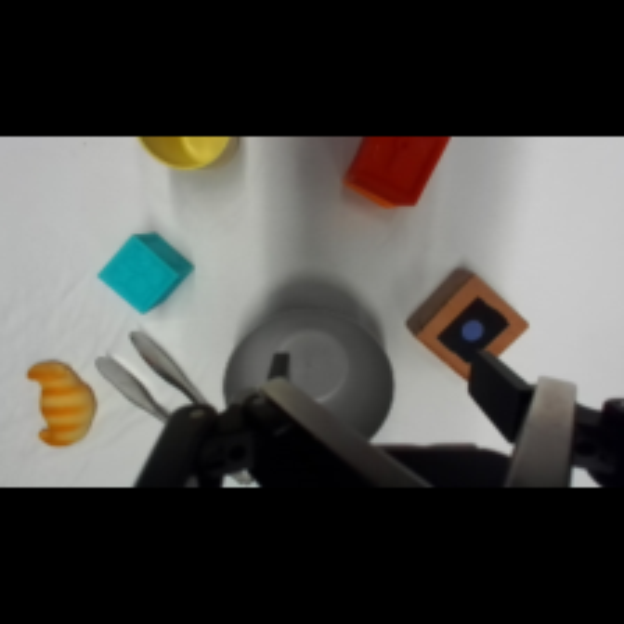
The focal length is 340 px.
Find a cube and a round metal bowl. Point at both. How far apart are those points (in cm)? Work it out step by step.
Cube: at (146, 271), depth ≈ 32.3 cm
Round metal bowl: at (310, 366), depth ≈ 39.9 cm
Difference across the image ≈ 18.7 cm
Depth difference = 39.9 - 32.3 = 7.6 cm
Total distance = √(difference across the image² + depth difference²) = √(18.7² + 7.6²) = 20.2 cm
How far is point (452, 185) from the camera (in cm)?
35.6
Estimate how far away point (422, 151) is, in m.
0.305
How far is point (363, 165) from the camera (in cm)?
30.9
